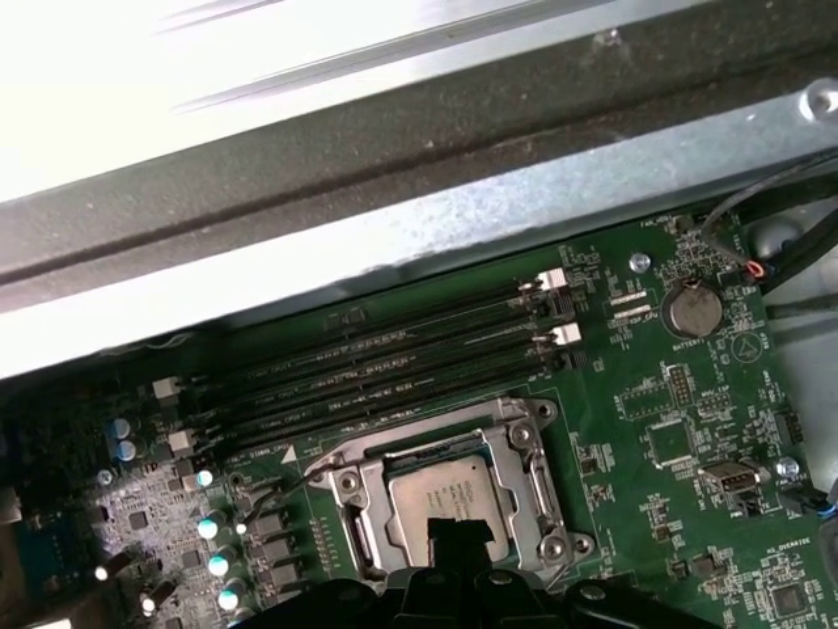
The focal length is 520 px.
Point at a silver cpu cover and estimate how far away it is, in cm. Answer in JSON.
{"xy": [390, 478], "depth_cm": 19.9}
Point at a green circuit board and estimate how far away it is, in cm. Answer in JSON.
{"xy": [659, 405], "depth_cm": 20.5}
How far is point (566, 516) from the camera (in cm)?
20.5
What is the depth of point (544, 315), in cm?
19.1
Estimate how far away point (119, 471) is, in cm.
20.6
